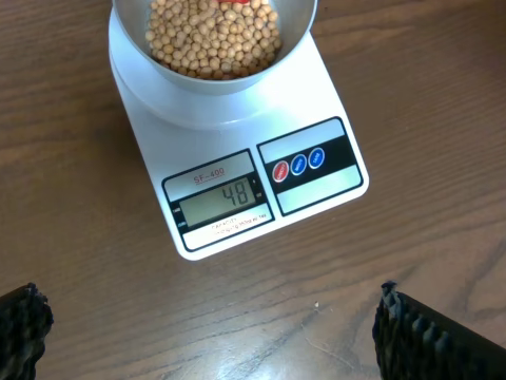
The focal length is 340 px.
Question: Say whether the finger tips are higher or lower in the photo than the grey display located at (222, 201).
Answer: lower

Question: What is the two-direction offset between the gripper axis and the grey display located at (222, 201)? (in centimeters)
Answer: right 0.6 cm, then down 4.4 cm

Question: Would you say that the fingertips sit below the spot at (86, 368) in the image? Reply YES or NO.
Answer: NO

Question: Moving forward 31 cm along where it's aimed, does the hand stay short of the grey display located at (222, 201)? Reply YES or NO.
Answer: NO

